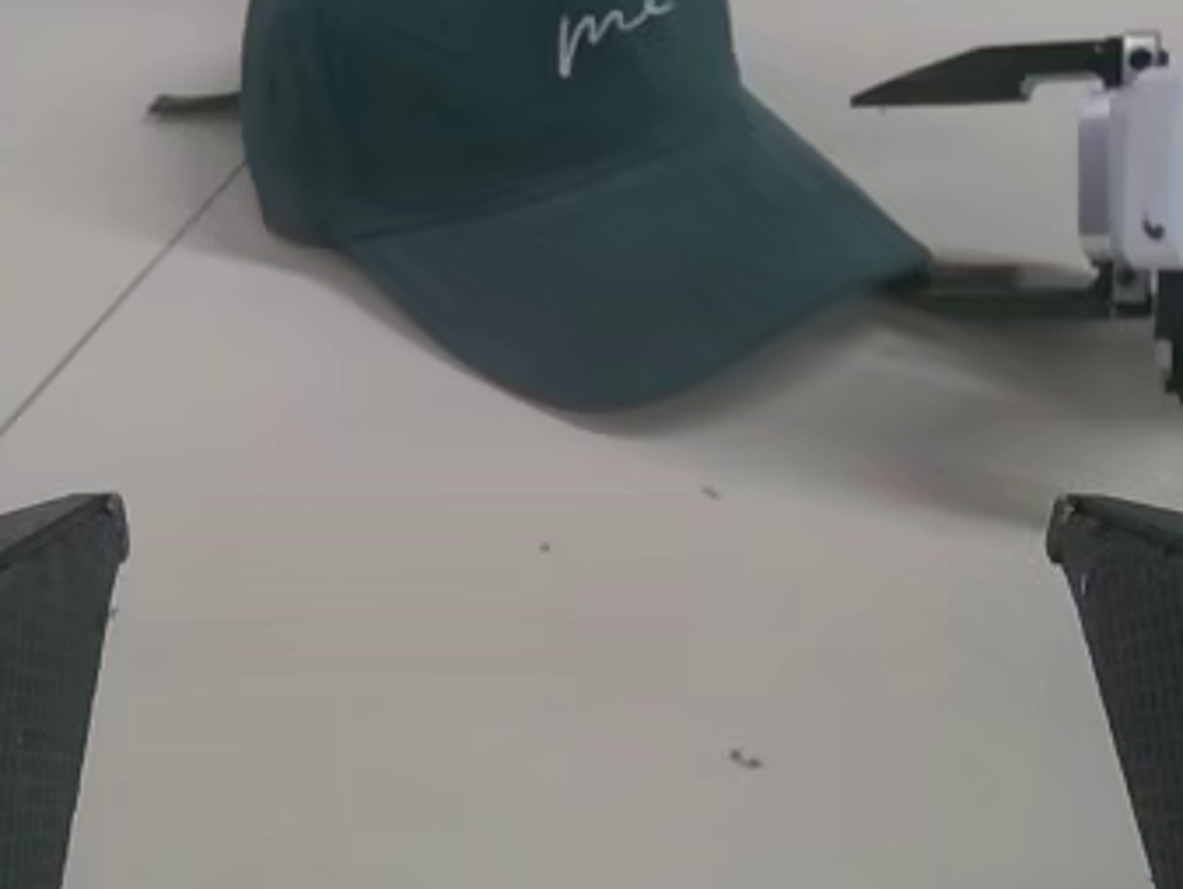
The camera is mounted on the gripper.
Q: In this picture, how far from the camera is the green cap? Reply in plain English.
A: The image puts the green cap at a depth of 40.8 cm.
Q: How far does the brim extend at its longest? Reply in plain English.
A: In real life, the brim is about 13.8 cm long.
